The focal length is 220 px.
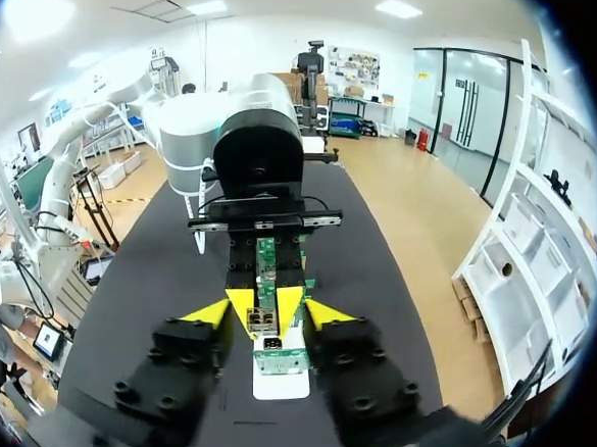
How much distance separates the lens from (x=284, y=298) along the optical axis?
0.455 feet

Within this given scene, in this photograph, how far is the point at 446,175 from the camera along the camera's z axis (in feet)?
9.040

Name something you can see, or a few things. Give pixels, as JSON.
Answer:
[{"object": "module", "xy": [261, 317]}]

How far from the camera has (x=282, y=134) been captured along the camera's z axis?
0.445 ft

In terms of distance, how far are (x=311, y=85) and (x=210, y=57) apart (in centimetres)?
232.3

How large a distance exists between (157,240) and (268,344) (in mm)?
447

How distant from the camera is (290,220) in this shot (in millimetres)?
172

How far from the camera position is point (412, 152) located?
10.991 feet

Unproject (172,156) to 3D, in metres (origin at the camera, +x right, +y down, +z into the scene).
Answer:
(-0.180, -0.099, 0.265)

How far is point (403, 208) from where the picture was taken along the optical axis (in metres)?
1.936

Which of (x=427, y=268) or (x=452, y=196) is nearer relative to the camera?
(x=427, y=268)

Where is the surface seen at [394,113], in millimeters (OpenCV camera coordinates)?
(2141, -2360, 3933)

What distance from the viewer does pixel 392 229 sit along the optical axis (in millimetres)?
1693

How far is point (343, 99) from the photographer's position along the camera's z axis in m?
3.458

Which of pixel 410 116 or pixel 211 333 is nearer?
pixel 211 333

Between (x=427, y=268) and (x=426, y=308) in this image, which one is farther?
(x=427, y=268)

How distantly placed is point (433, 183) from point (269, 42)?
3442 millimetres

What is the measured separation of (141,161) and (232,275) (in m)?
3.885
